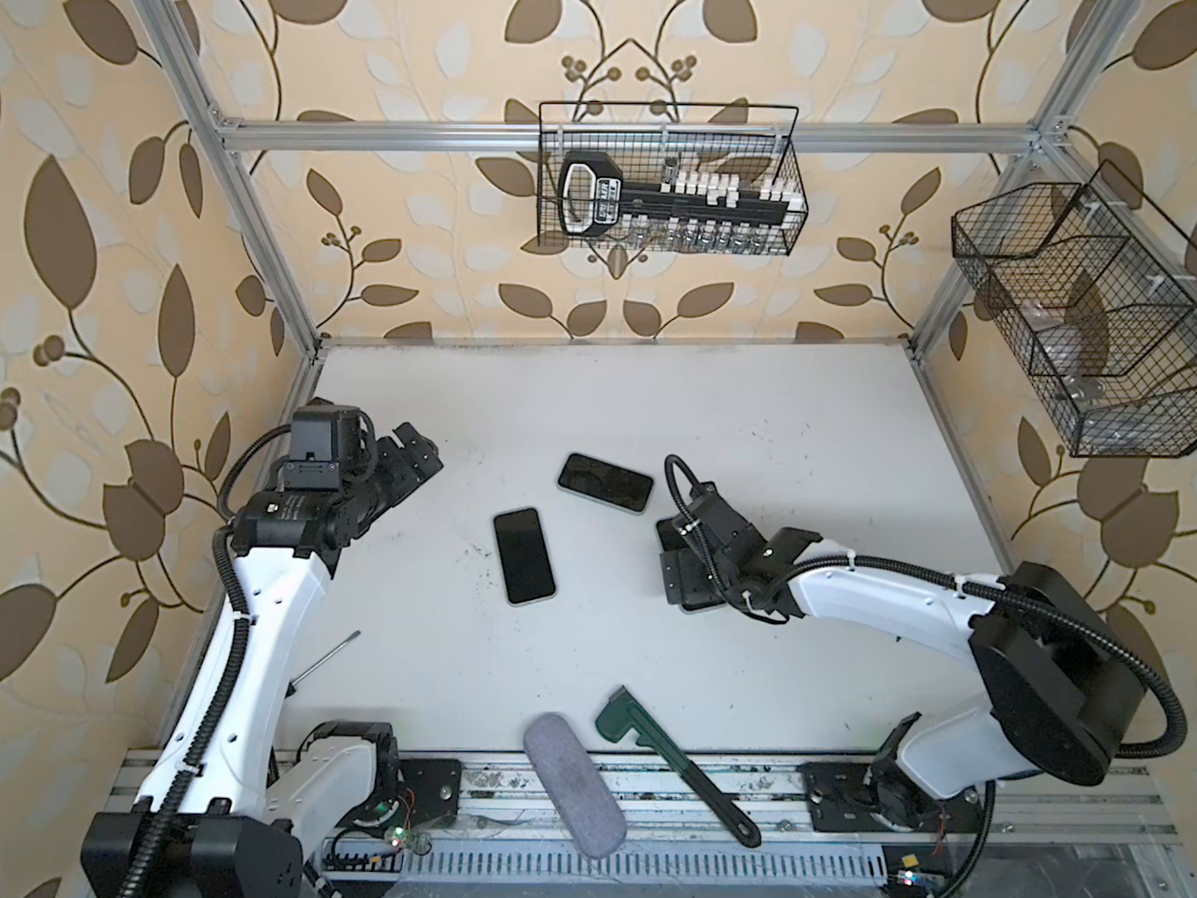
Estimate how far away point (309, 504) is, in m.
0.525
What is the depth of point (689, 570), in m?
0.804
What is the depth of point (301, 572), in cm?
48.7
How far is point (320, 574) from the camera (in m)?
0.510
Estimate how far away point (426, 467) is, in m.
0.706
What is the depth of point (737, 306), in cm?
119.4
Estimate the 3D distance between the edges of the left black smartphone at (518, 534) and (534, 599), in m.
0.097
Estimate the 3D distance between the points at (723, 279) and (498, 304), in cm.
41.6
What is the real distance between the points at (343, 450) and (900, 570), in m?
0.503
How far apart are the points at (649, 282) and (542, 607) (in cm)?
59.3
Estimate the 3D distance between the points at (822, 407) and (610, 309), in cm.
42.0
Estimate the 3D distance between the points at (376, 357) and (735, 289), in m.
0.682
